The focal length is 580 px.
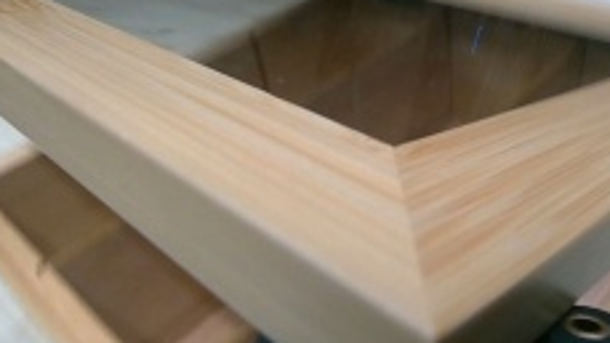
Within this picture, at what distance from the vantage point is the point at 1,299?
29.1 cm

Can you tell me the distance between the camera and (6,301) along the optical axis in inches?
11.37

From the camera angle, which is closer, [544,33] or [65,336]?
[65,336]

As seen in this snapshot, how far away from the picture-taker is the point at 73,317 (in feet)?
0.545

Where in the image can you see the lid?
[331,198]

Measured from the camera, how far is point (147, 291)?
0.218 meters

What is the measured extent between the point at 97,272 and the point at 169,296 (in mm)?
35

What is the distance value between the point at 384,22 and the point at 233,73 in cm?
8.8

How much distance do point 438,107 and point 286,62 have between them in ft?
0.275

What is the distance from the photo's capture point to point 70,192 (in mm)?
260

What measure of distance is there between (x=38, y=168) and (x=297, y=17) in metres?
0.144

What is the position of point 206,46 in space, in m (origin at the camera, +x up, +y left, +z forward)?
(0.058, 0.044, 0.276)

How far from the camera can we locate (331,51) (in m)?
0.331

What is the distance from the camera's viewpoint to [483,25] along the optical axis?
0.271 m

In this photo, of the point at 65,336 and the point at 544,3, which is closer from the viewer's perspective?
the point at 65,336

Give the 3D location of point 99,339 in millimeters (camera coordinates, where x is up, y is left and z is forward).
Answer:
(-45, 54, 158)

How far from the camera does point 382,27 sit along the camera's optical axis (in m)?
0.317

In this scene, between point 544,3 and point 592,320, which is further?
point 544,3
